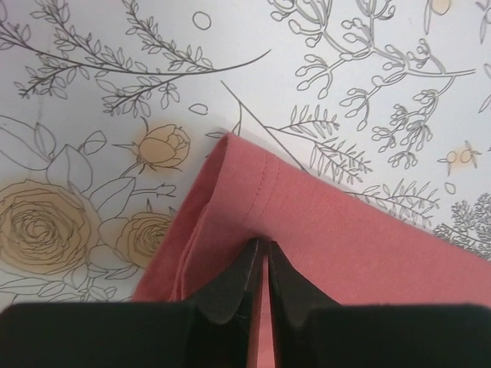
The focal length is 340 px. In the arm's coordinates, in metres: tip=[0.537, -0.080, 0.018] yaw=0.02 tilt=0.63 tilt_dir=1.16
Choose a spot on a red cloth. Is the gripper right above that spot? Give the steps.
Red cloth: at (362, 255)
Going straight down, the gripper lands at: (262, 247)
Error right in the image ≈ 0.052 m
Error up in the image ≈ -0.010 m
Image right, in the arm's axes = (cos(yaw), sin(yaw)) = (cos(0.02), sin(0.02)) = (1.000, 0.020)
Image up, in the arm's axes = (-sin(yaw), cos(yaw)) = (-0.020, 1.000)
Move = error right × image right + error up × image up = 0.052 × (1.000, 0.020) + (-0.010) × (-0.020, 1.000) = (0.052, -0.009) m
Goal = tip + move = (0.537, -0.080) + (0.052, -0.009) = (0.589, -0.089) m
Distance to move = √(0.052² + (-0.009)²) = 0.053 m
Lined up (within 0.02 m)? 0.053 ≥ 0.02, so no
